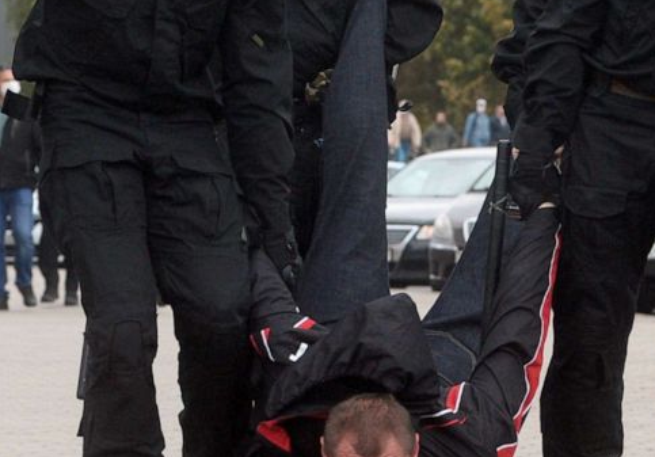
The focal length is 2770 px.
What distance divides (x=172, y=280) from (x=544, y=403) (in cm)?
110

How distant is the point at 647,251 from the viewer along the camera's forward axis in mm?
7247

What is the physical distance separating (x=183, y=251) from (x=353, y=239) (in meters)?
0.65

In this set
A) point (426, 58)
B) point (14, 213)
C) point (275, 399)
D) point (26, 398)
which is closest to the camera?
point (275, 399)

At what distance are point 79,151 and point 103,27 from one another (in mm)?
314

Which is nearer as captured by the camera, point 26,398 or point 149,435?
point 149,435

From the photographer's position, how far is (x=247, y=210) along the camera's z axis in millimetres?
7140

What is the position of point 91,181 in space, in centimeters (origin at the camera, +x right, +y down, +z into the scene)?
(-59, -12, 689)

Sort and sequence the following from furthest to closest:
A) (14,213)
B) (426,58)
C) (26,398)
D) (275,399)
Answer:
(426,58) > (14,213) > (26,398) > (275,399)

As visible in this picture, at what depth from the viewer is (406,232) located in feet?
86.2

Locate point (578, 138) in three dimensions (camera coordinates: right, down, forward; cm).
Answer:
(65, -23, 711)

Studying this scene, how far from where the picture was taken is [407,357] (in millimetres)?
6692

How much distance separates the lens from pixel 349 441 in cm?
665

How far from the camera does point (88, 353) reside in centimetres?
691

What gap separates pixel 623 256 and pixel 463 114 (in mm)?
57209

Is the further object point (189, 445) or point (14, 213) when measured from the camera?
point (14, 213)

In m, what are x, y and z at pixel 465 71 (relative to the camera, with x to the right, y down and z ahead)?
(3.11, -3.53, 62.11)

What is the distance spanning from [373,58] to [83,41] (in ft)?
3.42

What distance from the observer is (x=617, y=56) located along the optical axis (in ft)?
22.9

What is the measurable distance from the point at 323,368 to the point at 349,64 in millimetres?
1210

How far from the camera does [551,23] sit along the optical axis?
23.2 ft

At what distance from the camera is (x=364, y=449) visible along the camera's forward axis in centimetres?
664

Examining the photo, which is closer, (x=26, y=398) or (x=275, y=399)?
(x=275, y=399)
